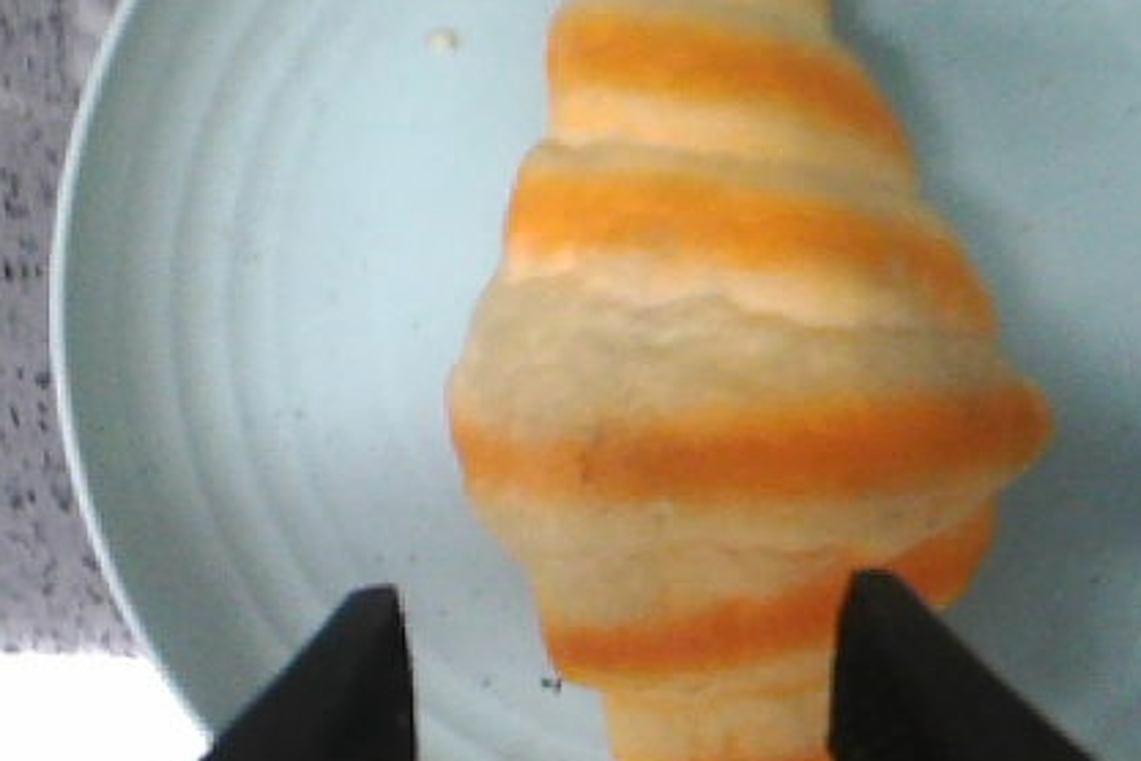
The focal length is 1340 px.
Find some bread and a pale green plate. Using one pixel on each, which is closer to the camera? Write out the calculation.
Bread: at (734, 390), depth ≈ 17.1 cm
Pale green plate: at (1131, 56), depth ≈ 22.4 cm
Depths: 17.1 < 22.4
Closer: bread
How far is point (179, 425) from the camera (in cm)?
20.6
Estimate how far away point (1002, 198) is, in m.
0.225
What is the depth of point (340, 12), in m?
0.219
